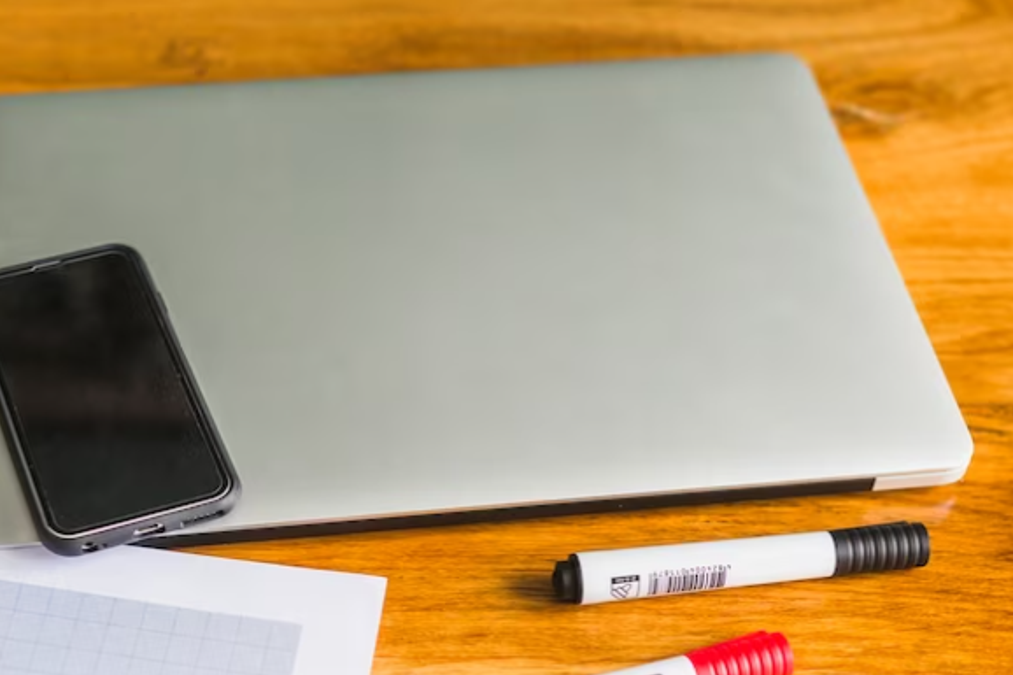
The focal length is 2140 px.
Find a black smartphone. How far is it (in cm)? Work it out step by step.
Position in the image: (95, 398)
Opposite edges: (30, 263), (162, 533)
Span in the image = sqrt((162 - 30)**2 + (533 - 263)**2) = 301 px
Physical span ~ 10.3 cm
Distance = focal length * physical span / span in the image = 2140 * 10.3 / 301 = 73.2 cm
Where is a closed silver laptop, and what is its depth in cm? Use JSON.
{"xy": [482, 288], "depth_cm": 77.0}
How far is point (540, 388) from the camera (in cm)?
74.5
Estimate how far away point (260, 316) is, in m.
0.76
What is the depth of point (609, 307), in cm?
76.4
